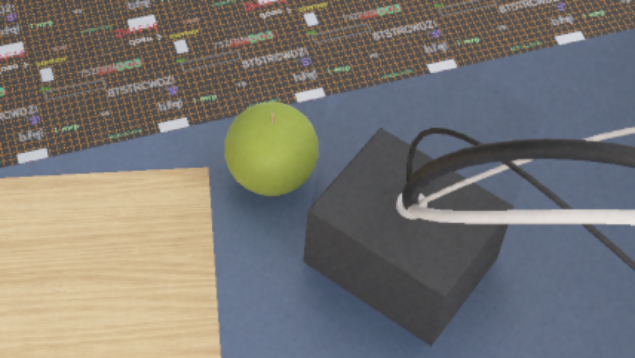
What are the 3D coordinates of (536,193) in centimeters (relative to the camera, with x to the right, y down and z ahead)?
(16.8, 1.1, 98.5)

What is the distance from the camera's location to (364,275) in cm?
89.3

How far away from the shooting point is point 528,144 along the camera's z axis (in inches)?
27.80

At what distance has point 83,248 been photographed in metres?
0.931

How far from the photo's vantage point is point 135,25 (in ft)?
6.865

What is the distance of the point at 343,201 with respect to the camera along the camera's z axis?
2.891 feet

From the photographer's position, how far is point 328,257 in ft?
2.976

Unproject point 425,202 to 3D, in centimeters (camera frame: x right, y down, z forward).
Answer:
(7.4, 1.6, 87.5)

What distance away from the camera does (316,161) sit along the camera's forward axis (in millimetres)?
955

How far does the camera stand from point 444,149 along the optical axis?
3.295 feet

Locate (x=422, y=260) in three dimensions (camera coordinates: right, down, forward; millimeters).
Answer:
(70, 55, 858)

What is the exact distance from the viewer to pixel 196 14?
2.114m
